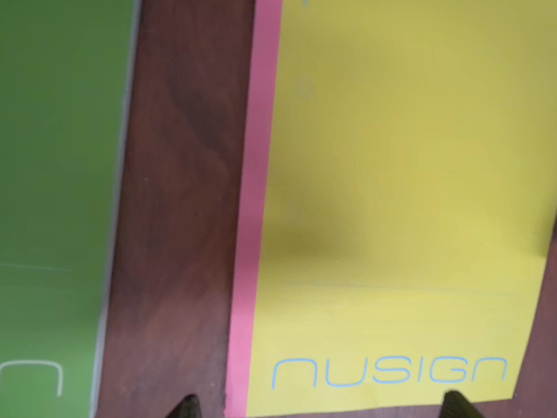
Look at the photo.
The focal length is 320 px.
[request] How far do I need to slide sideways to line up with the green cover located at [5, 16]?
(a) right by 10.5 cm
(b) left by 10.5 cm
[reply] b
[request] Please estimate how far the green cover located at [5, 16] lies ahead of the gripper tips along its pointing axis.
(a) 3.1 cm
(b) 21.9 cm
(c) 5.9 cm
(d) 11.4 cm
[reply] c
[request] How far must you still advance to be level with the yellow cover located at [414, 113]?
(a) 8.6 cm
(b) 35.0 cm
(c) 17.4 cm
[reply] a
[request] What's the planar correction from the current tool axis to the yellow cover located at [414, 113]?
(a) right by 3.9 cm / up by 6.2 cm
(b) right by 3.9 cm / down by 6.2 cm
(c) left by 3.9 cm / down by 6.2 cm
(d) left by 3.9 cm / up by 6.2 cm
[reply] a
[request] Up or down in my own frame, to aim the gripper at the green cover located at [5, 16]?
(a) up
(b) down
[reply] a
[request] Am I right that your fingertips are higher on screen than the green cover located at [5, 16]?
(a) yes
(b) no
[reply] b
